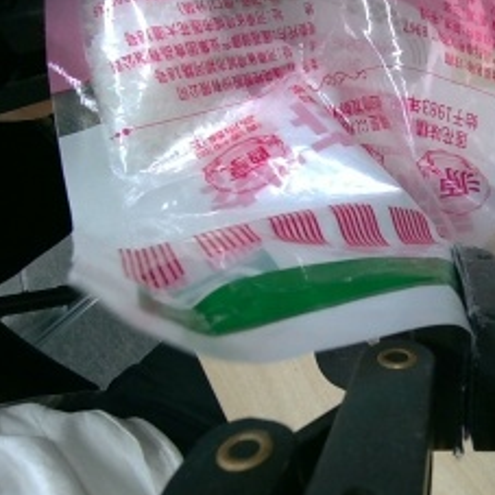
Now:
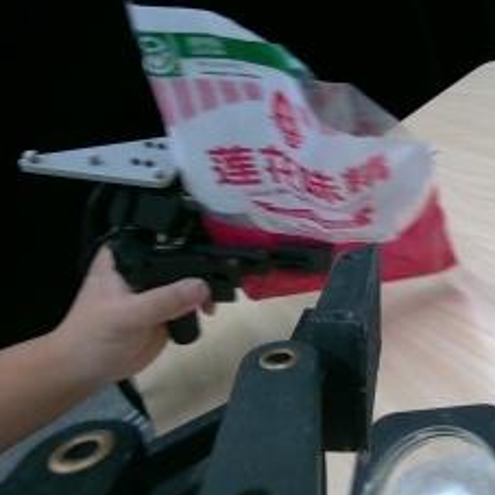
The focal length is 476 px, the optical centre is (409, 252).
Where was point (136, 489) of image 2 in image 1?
on the gripper
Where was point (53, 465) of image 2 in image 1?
on the gripper
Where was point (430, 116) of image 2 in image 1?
out of view
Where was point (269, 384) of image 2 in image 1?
on the gripper
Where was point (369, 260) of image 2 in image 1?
on the gripper
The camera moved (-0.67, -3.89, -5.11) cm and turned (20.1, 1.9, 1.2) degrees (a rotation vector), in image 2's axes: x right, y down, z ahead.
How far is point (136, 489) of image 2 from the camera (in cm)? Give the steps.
In image 1: it moves with the camera, so can't triangulate
Depth by eye ≈ 5.6 cm
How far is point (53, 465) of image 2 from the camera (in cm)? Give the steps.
In image 1: it moves with the camera, so can't triangulate
Depth by eye ≈ 5.3 cm
